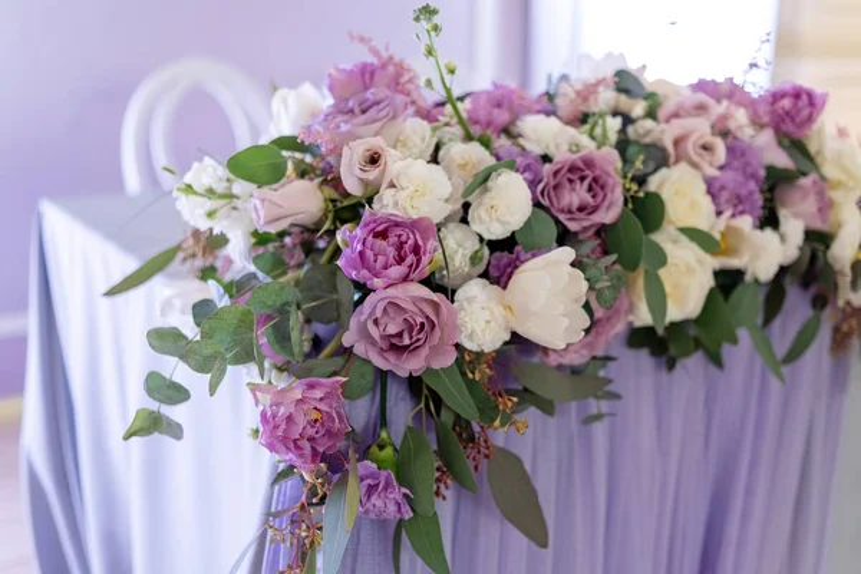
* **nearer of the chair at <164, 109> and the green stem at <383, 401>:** The green stem
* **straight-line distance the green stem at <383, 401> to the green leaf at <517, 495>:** 0.158 meters
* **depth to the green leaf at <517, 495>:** 1.062 meters
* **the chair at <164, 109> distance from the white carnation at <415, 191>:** 1.527 meters
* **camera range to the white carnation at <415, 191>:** 0.967 meters
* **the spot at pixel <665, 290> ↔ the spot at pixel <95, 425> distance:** 0.881 meters
